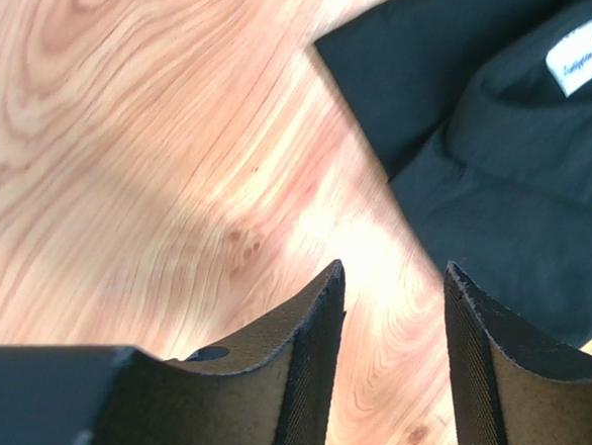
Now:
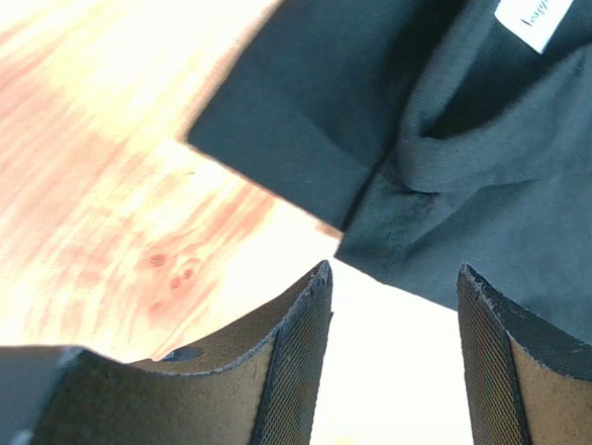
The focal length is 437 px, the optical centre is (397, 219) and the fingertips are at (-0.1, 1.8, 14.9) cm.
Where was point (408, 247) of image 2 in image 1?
[435, 205]
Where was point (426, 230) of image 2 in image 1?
[453, 195]
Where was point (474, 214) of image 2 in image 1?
[487, 200]
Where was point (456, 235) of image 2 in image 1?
[468, 212]
